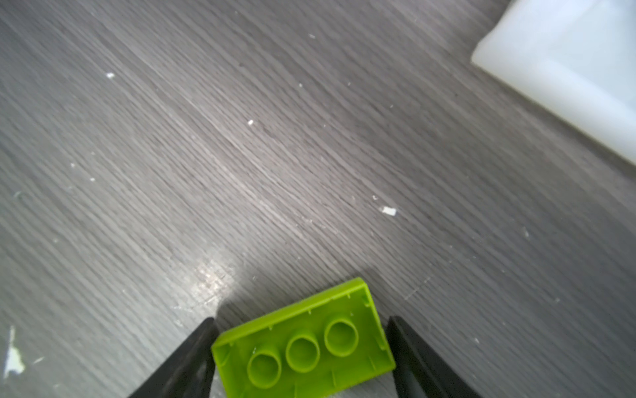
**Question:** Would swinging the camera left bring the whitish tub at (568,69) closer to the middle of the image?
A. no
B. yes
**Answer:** A. no

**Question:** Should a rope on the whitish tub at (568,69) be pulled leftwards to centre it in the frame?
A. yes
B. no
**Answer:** A. yes

